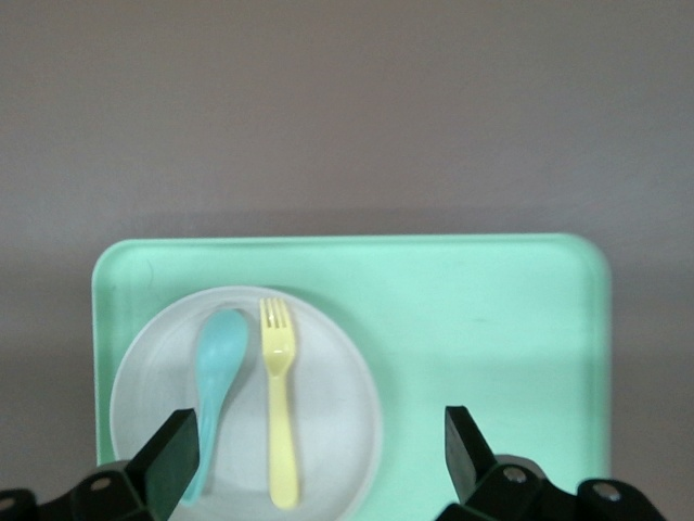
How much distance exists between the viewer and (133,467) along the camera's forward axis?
0.375 feet

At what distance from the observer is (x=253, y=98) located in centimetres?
32.0

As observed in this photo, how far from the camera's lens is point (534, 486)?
0.099m

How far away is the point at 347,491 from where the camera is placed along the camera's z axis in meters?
0.313

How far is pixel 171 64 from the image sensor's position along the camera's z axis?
32.3 centimetres

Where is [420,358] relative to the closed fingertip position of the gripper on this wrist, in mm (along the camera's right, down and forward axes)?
(63, 12, 149)

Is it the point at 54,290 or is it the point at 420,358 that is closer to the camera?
the point at 420,358

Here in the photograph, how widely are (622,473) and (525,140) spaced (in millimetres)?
254

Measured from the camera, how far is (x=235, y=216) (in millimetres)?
323

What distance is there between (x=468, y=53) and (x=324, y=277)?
19.7 centimetres

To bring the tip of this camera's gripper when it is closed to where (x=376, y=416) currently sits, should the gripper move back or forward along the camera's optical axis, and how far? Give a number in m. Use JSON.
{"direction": "forward", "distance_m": 0.151}

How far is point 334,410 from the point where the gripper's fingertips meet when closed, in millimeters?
159

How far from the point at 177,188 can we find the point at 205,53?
0.106 metres

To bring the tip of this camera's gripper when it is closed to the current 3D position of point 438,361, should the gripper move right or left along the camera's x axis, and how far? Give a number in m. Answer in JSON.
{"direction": "right", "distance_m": 0.077}

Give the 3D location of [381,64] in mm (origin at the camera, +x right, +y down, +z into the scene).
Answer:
(23, -148, 313)

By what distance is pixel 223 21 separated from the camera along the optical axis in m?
0.320

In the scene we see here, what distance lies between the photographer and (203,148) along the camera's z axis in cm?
32.4

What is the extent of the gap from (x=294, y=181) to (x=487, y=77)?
6.38 inches

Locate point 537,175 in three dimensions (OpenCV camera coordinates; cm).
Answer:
(13.7, -6.3, 30.5)

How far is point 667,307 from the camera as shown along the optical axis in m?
0.300

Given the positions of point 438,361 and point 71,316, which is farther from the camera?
point 71,316

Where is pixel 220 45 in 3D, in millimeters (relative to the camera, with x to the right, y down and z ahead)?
(-99, -167, 321)

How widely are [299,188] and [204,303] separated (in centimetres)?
11.1

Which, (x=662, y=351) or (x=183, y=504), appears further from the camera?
(x=183, y=504)

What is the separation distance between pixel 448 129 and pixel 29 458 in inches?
16.66
